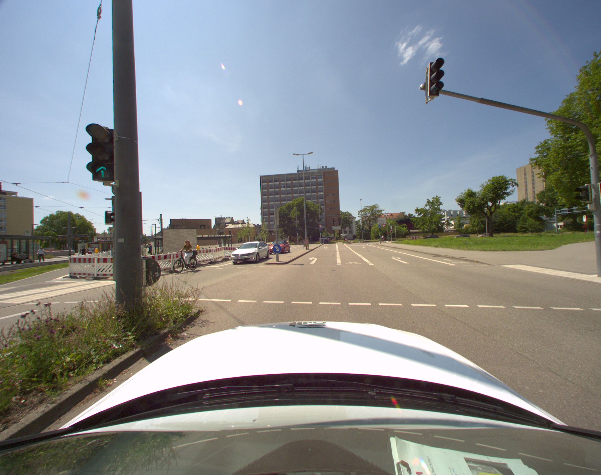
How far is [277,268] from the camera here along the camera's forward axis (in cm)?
1189

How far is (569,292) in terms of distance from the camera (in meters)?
5.91

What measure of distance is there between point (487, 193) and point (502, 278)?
40.9 meters

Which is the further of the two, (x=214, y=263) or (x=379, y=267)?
(x=214, y=263)

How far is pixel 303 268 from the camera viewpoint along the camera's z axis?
11484mm

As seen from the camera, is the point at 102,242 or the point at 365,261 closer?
the point at 365,261

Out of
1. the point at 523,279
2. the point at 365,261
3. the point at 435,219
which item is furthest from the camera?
the point at 435,219

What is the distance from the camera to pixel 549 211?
77702 millimetres

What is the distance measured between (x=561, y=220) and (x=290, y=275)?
107 m

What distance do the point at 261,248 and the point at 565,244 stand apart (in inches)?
1088

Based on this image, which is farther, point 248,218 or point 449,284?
point 248,218

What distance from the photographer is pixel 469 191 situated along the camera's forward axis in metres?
42.7

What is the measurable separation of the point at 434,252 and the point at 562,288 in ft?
44.0

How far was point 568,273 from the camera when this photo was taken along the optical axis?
842 cm

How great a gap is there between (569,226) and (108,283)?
110683mm

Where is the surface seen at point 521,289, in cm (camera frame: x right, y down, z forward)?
(611, 148, 634)

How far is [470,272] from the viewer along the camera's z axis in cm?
935

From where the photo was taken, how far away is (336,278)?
8494mm

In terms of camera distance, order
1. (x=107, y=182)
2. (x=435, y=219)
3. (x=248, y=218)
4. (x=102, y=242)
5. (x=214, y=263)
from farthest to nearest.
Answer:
(x=435, y=219)
(x=102, y=242)
(x=248, y=218)
(x=214, y=263)
(x=107, y=182)

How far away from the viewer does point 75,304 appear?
19.9 ft

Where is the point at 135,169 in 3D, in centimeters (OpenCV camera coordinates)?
(-289, -112, 385)

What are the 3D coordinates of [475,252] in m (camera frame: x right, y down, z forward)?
(13.12, 1.22, 17.29)

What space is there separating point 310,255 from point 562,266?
1533 centimetres
